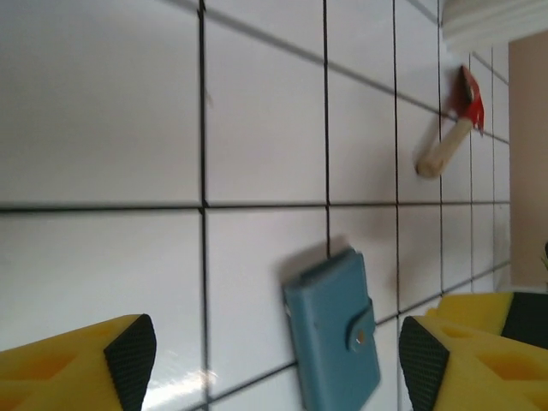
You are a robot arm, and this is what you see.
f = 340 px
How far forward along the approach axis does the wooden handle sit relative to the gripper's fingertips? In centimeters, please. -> 23.5
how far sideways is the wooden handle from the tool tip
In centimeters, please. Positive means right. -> +14.8
